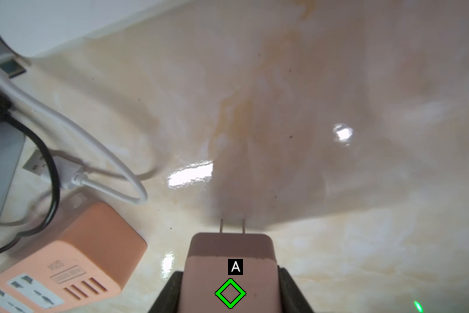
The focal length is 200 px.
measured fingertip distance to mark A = 1.8 cm.
